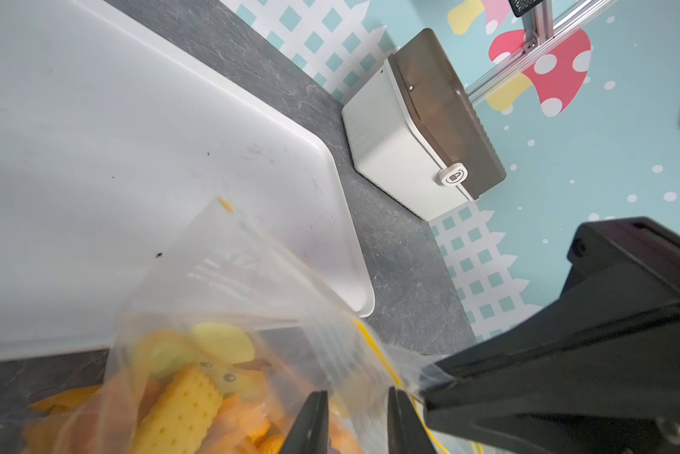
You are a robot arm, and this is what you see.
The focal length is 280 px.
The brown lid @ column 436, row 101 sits 0.44 m from the camera.
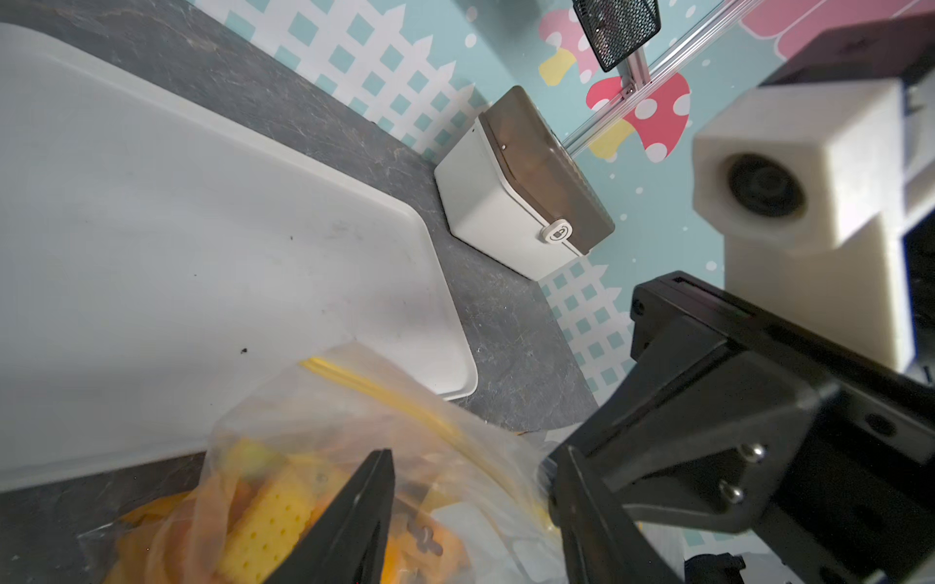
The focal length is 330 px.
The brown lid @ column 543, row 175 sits 0.51 m from the camera.
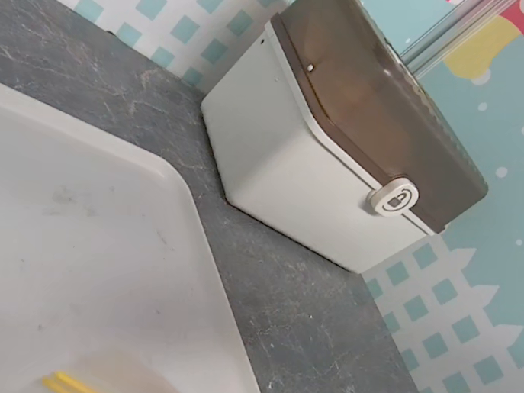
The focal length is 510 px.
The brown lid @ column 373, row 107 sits 0.50 m from the camera.
